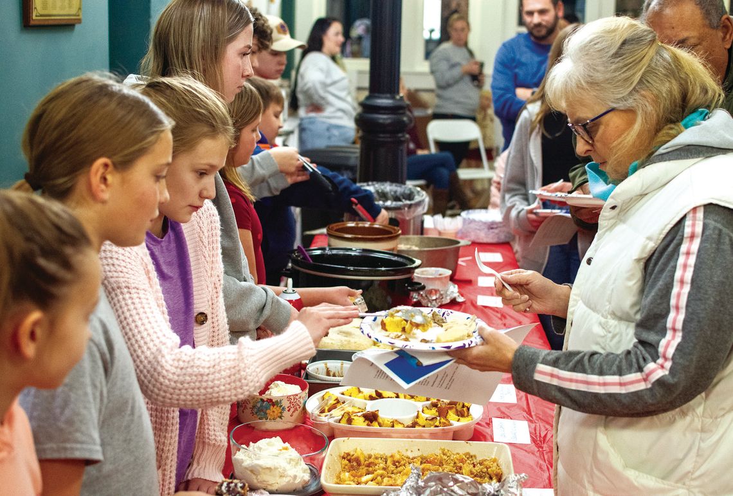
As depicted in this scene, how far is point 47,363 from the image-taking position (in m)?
0.88

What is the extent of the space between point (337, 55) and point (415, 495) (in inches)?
275

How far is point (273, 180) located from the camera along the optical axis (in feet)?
9.97

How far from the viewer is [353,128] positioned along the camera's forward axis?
7875mm

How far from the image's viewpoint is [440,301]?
114 inches

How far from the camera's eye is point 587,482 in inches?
59.1

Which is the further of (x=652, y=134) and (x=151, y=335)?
(x=652, y=134)

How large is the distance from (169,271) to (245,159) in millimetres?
832

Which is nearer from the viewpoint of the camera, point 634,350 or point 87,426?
point 87,426

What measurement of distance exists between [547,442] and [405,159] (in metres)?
3.01

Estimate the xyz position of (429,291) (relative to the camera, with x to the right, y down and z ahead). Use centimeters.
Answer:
(23, 16, 286)

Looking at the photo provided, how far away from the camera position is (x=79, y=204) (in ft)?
3.69

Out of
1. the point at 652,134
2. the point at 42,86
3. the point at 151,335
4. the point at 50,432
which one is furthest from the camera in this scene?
the point at 42,86

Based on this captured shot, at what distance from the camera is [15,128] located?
85.6 inches

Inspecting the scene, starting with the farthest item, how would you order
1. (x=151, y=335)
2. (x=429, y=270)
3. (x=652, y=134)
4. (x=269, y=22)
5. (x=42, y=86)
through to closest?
(x=269, y=22) > (x=429, y=270) > (x=42, y=86) > (x=652, y=134) > (x=151, y=335)

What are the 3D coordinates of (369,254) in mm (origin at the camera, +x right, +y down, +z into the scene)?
(11, 23, 2826)

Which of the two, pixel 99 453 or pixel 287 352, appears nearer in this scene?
pixel 99 453

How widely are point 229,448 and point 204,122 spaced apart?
766 mm

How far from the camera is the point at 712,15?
2.38m

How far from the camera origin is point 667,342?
130 cm

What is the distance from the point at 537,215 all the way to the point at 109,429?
242cm

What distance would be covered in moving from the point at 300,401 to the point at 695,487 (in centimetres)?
86

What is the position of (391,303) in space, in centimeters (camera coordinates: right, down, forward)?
(9, 19, 261)
